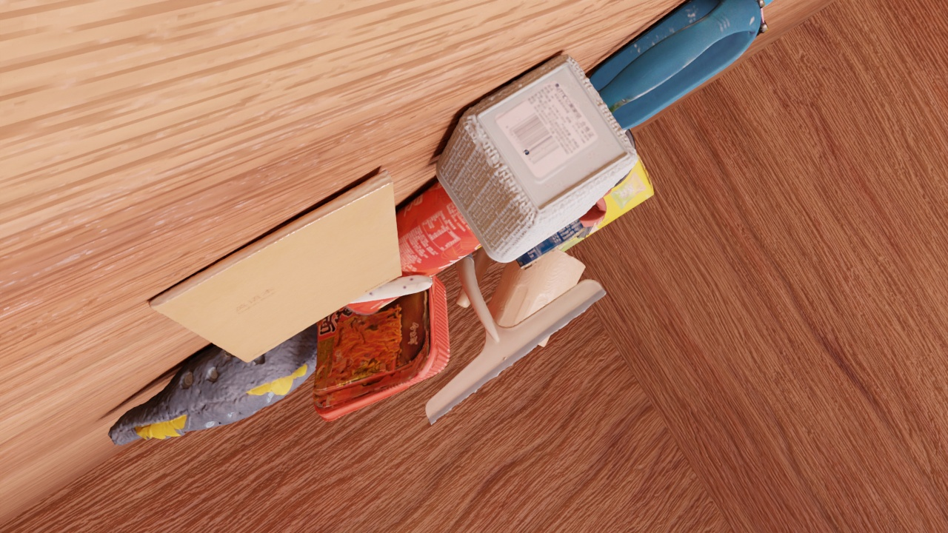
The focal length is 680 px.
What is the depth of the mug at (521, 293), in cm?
77.9
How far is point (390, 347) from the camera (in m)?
0.69
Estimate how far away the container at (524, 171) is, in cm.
43.1
